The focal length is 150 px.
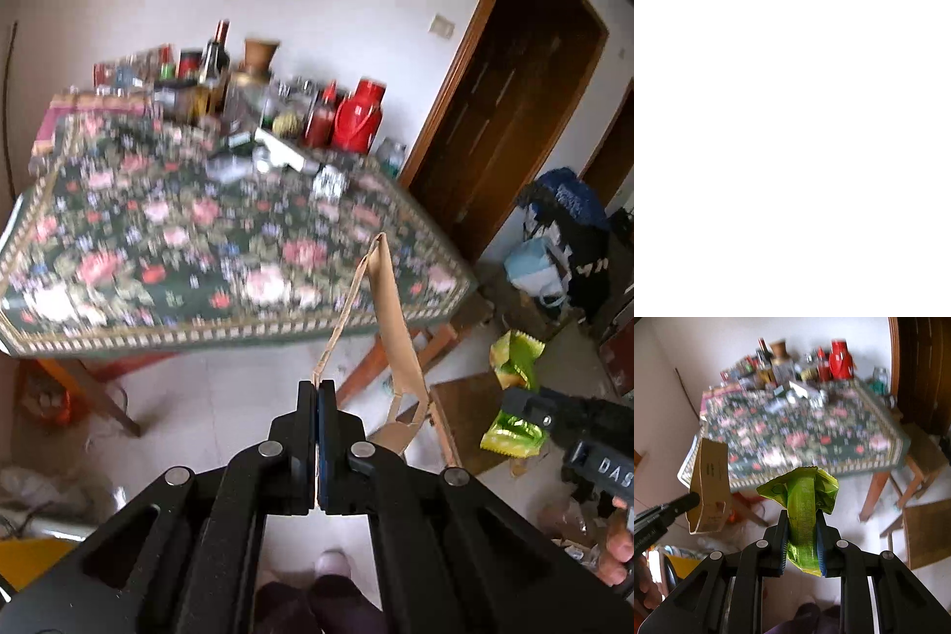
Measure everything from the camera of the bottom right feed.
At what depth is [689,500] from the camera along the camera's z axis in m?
0.142

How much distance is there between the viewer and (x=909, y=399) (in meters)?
1.193

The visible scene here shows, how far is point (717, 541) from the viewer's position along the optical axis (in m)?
0.803

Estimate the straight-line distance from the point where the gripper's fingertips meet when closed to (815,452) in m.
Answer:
0.230

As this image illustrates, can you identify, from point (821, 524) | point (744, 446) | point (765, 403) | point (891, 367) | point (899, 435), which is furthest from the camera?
point (891, 367)

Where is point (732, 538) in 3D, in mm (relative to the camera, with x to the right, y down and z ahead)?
(-463, 478, 1009)

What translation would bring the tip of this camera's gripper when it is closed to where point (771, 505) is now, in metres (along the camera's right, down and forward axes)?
(-0.165, 0.189, 0.981)

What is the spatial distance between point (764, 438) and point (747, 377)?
13.95 inches

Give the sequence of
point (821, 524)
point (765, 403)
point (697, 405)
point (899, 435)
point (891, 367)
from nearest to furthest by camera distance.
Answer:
point (821, 524) → point (899, 435) → point (765, 403) → point (891, 367) → point (697, 405)

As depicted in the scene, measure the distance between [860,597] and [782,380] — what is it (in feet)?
2.453

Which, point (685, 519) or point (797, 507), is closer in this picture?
point (797, 507)

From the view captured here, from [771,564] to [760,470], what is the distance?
343mm

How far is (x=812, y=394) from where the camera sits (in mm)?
469

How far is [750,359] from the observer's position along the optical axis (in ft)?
2.326

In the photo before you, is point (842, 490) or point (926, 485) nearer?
point (926, 485)

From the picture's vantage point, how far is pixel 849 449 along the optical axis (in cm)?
31.4

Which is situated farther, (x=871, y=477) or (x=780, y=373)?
(x=871, y=477)

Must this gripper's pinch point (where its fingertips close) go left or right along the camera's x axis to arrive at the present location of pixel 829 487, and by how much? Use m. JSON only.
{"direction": "right", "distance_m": 0.024}

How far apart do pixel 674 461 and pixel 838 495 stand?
46.39 inches

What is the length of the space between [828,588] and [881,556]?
0.900m

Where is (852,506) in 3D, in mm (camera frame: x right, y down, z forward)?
(404, 209, 937)

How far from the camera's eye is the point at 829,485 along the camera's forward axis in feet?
0.409

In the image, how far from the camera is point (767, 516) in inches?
41.89

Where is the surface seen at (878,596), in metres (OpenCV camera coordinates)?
(0.039, 0.056, 0.044)

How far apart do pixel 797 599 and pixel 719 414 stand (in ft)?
3.582

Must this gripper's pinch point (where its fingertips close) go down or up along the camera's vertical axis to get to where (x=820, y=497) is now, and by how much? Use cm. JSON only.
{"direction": "up", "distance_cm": 2.0}

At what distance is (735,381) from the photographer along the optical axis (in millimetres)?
663
